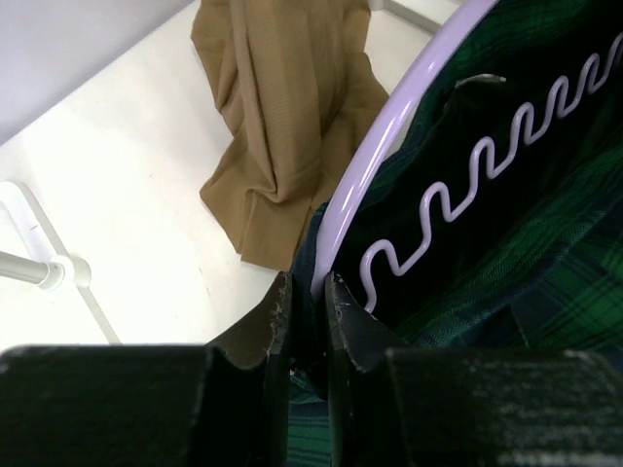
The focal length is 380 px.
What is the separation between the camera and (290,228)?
0.378m

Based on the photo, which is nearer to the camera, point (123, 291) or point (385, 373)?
point (385, 373)

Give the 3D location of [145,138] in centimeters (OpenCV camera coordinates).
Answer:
(-21.2, -11.9, 49.2)

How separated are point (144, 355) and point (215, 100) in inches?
18.69

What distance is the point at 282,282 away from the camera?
0.129m

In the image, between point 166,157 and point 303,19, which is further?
point 166,157

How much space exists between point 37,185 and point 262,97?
1.375 feet

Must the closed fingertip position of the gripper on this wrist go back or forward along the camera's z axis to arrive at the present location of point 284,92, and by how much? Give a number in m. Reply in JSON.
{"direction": "forward", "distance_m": 0.106}

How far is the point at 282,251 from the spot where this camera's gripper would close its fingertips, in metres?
0.228

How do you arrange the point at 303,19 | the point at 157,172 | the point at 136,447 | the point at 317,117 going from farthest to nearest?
the point at 157,172 → the point at 317,117 → the point at 303,19 → the point at 136,447

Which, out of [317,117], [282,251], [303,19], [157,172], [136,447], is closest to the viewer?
[136,447]

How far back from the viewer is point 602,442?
0.097 ft

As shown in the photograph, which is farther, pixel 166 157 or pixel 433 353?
pixel 166 157

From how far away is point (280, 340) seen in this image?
8.4cm

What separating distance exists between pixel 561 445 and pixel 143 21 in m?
0.651

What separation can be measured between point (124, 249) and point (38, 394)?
0.458 metres

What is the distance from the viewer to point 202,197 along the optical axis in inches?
16.50

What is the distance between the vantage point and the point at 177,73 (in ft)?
1.684

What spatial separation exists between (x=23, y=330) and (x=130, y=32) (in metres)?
0.420

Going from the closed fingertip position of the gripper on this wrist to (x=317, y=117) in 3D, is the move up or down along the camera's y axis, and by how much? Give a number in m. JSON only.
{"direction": "up", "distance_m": 0.105}

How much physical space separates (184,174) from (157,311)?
16.2 centimetres

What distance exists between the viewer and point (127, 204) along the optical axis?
46.6 centimetres

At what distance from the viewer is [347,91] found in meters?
0.400

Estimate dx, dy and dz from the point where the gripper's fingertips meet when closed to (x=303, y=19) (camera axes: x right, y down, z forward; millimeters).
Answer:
(-2, -148, 85)

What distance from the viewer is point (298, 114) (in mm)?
274

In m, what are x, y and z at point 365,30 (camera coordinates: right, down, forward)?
(0.064, -0.230, 0.436)

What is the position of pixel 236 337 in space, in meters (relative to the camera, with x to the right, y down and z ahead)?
(-0.016, 0.024, 0.085)
